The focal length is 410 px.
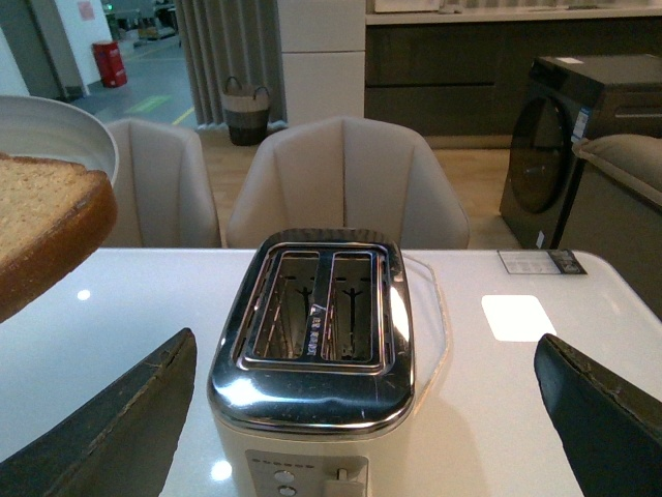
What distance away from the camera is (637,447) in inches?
2.79

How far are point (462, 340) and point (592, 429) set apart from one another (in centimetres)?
53.1

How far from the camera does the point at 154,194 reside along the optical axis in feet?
3.15

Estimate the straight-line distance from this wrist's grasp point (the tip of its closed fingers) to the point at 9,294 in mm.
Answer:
139

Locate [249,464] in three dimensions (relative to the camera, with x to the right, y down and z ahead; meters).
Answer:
(-0.058, 0.151, 0.292)

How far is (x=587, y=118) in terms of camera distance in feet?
5.19

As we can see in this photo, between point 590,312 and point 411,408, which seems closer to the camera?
point 411,408

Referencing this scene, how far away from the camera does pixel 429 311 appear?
0.64 meters

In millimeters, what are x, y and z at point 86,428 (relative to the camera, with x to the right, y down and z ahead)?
(-40, 29, 67)

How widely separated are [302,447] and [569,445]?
8.55 inches

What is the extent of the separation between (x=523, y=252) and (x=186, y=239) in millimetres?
711

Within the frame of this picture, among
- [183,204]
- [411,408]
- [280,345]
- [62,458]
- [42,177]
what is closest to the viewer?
[62,458]

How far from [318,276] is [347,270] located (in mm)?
47

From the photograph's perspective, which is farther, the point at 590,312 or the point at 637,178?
the point at 637,178

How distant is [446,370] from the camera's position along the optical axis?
54.0 cm

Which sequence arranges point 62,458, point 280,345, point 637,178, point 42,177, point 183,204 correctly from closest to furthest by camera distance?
point 62,458 → point 42,177 → point 280,345 → point 183,204 → point 637,178

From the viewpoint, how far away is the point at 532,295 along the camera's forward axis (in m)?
0.67

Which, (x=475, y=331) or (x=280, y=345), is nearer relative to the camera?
(x=280, y=345)

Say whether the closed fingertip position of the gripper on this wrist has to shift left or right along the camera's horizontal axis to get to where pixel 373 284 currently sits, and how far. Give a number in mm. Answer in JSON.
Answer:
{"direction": "right", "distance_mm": 32}

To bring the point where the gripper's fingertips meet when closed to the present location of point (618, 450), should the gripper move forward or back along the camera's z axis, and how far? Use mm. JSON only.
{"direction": "back", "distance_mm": 25}

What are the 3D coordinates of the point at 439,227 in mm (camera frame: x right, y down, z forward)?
(227, -55, 866)

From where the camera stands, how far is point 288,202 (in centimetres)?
91.3

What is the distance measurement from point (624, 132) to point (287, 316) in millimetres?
1728

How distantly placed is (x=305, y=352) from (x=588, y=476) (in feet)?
0.80

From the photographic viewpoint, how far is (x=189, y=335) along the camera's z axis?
0.10 meters

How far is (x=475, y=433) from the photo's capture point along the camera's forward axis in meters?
0.47

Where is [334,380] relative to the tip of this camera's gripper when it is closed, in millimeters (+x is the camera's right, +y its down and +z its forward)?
(-5, 67, 189)
